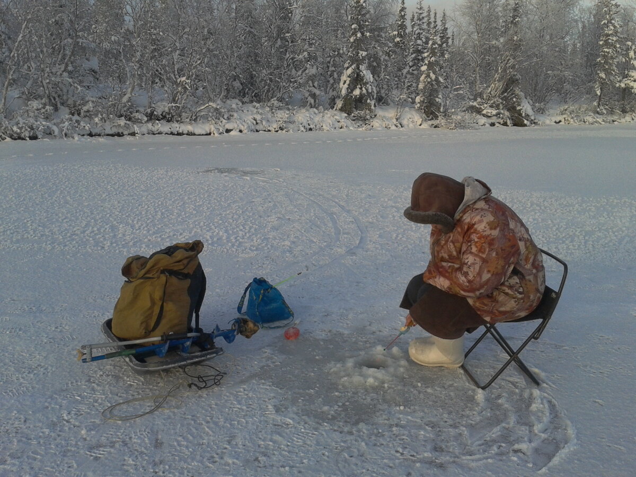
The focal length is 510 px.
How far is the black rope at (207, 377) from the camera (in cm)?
286.5
